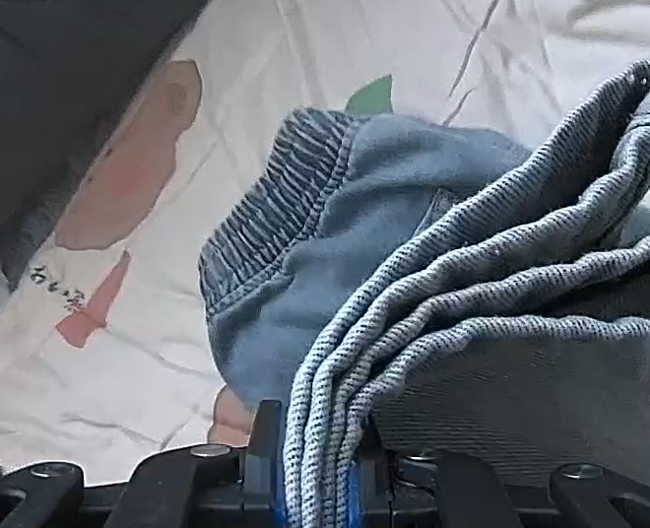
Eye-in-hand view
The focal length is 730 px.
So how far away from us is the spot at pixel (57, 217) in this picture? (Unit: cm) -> Approx. 60.8 centimetres
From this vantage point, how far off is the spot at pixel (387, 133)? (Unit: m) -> Approx. 0.361 metres
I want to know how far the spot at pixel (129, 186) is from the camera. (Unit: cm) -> Approx. 56.2 centimetres
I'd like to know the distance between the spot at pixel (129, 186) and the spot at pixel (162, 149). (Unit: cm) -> Approx. 4.2 centimetres
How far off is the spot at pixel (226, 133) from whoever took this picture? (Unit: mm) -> Approx. 526 millimetres
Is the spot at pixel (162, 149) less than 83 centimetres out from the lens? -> Yes
